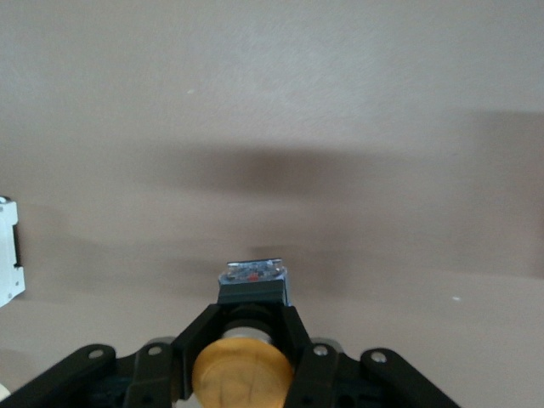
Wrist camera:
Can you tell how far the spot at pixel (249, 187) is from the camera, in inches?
9.0 inches.
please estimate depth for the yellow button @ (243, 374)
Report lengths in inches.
4.6 inches.
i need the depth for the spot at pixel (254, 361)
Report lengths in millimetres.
116 millimetres.
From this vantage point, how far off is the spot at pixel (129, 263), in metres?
0.246 metres.
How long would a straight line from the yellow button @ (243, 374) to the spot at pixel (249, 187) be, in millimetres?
133 millimetres.
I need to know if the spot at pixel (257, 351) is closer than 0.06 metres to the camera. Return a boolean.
False
